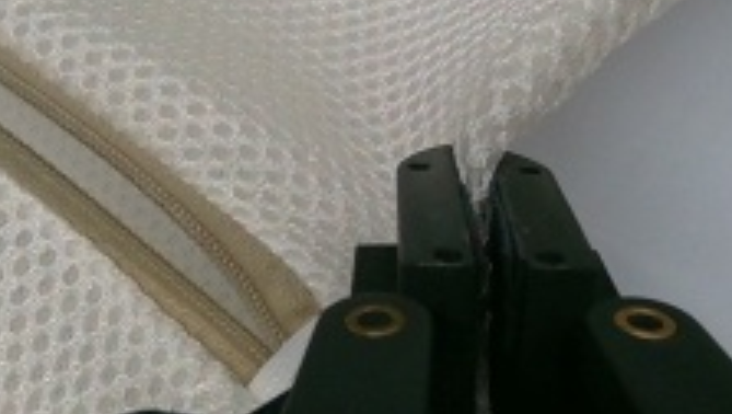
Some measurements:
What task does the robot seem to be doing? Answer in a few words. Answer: Handling a zippered white mesh bag
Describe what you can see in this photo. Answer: A dark two-fingered gripper reaches in from the bottom and holds a fold of white mesh fabric. To the left, a beige zipper runs diagonally across the fabric and is open, with more white material showing in the gap. A plain pale grey surface fills the right side.
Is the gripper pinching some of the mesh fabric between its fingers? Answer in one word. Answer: Yes
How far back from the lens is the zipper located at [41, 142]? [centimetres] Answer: 12.0 centimetres
